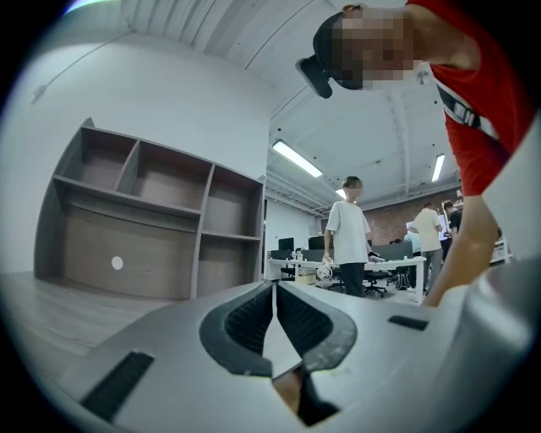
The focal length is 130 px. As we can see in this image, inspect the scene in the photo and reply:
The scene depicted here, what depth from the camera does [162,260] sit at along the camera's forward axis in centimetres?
39.3

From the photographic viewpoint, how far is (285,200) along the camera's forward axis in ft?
15.279

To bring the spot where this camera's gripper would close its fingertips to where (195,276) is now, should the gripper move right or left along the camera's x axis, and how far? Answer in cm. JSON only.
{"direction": "left", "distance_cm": 25.6}

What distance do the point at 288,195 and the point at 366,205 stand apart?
135.09 inches

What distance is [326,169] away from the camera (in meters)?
3.117

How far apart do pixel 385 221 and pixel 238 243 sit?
577.9 cm

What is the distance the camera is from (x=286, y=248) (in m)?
4.407

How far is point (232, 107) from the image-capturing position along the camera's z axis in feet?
2.460

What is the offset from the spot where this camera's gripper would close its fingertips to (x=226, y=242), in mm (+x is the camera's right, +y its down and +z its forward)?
(-223, 65, 464)

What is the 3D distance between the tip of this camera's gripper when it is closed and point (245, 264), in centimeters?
55.2

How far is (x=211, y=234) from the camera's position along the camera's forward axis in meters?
0.423

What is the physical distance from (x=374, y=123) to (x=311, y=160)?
1537 millimetres

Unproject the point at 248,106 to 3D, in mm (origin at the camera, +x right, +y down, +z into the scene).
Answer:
(-198, -930, 858)

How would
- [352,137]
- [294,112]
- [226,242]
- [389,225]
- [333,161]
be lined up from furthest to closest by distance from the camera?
[389,225], [333,161], [352,137], [294,112], [226,242]

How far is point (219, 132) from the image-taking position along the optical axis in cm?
66.1

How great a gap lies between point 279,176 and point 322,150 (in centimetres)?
135.9

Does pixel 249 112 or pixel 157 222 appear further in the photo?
pixel 249 112

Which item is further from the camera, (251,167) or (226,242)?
(251,167)

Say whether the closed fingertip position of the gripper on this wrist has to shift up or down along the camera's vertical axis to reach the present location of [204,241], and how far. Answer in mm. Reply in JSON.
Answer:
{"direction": "down", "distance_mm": 52}

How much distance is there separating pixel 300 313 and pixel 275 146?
220.6 centimetres

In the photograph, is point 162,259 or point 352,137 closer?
point 162,259

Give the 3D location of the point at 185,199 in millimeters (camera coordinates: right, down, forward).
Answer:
(-377, -79, 493)

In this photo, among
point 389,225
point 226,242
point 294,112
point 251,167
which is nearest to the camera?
point 226,242

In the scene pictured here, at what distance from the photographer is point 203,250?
0.499m

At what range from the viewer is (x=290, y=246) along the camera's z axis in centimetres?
432.1

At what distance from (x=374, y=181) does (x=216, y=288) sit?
186.56 inches

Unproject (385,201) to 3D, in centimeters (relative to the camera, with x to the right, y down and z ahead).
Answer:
(454.8, -62.5, 412.3)
